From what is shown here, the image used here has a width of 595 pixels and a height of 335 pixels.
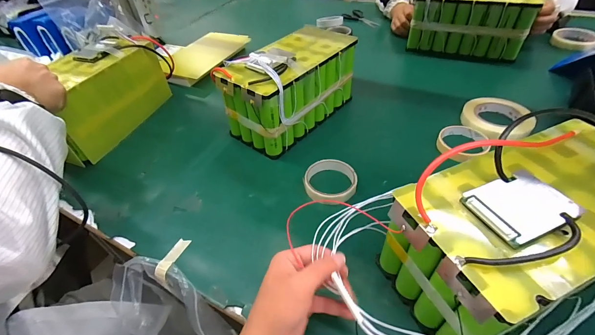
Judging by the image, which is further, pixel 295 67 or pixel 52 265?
pixel 52 265

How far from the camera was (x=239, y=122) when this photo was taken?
55.4cm

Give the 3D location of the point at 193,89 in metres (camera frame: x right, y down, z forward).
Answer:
(-0.278, -0.208, 0.756)

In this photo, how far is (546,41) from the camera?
78.1cm

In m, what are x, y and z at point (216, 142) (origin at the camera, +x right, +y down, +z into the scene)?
(-0.174, -0.054, 0.604)

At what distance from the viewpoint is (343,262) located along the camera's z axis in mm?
294

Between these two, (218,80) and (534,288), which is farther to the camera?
(218,80)

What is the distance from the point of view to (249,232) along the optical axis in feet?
1.47

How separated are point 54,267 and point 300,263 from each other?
69.8cm

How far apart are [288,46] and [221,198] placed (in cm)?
33.0

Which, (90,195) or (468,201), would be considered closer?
(468,201)

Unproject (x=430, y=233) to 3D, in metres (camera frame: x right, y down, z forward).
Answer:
(0.120, 0.060, 0.264)

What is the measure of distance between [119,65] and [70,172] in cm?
23.4

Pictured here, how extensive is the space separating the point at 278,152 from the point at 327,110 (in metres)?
0.15

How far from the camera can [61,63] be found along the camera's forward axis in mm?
578

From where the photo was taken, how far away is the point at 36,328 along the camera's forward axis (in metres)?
0.47

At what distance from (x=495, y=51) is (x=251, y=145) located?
0.65 meters

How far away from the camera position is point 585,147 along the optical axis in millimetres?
327

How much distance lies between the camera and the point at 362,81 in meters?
0.79

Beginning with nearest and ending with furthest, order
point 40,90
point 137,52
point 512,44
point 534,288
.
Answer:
point 534,288, point 40,90, point 137,52, point 512,44

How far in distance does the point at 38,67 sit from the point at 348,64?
1.752 feet

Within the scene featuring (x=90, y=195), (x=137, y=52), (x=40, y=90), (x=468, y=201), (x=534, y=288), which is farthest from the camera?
(x=137, y=52)

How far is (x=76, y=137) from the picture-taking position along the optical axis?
0.52m
